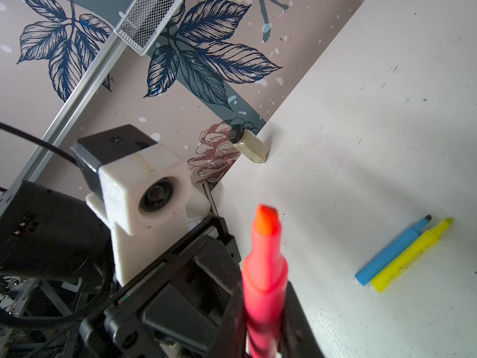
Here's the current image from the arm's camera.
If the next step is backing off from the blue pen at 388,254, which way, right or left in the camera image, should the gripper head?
Left
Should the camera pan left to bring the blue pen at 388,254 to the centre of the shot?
No
